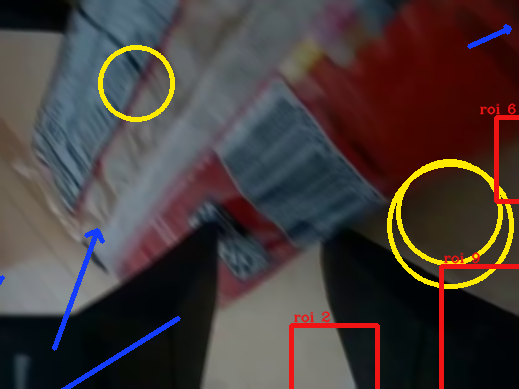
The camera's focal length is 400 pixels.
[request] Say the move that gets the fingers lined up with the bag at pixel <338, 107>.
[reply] 1.1 cm to the right; 3.9 cm up
